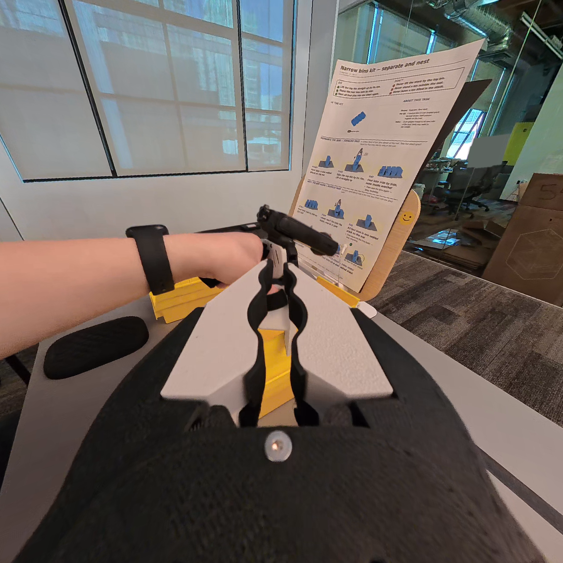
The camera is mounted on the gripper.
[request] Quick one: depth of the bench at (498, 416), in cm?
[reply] 41.5 cm
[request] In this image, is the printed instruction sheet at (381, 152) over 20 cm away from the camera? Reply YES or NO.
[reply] YES
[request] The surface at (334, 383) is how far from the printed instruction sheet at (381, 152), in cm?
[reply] 52.0 cm
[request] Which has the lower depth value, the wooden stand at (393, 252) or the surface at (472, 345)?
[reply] the wooden stand at (393, 252)
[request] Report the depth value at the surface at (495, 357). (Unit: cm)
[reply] 145.8 cm
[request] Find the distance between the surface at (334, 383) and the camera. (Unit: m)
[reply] 0.067 m
